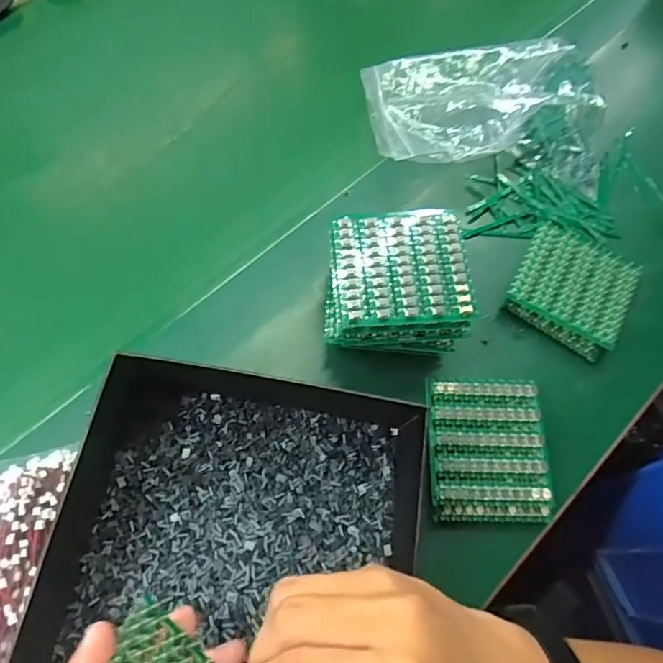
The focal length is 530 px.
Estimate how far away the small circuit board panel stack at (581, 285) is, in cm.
42.6
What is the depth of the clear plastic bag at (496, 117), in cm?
47.7
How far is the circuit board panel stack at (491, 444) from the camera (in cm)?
37.4
